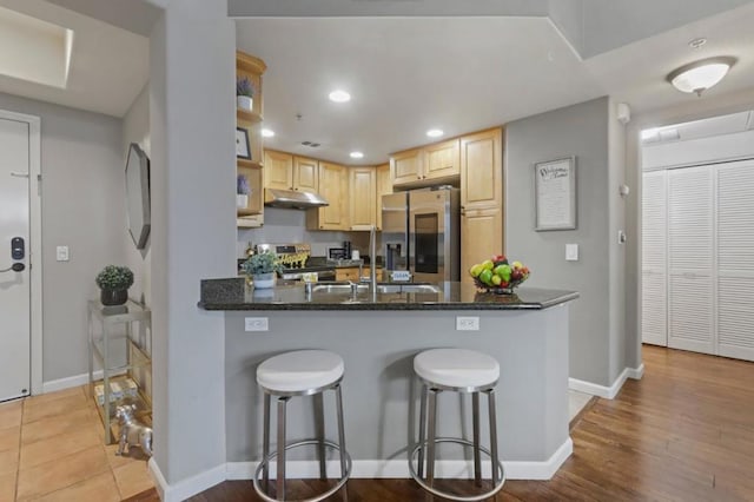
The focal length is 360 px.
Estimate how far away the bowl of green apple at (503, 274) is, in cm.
193.1
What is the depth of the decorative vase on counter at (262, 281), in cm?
204.7
